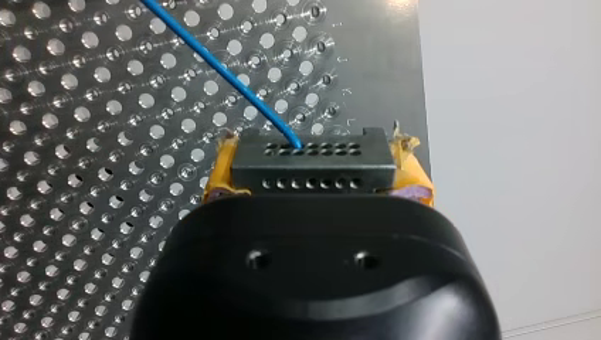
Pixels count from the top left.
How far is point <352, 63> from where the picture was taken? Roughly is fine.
Approximately 27 cm.
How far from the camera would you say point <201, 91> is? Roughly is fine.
Its depth is about 26 cm.
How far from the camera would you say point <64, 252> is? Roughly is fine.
Maybe 29 cm.
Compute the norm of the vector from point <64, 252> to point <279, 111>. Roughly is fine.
Looks like 18 cm.
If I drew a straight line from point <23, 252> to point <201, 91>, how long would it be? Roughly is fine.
About 17 cm.
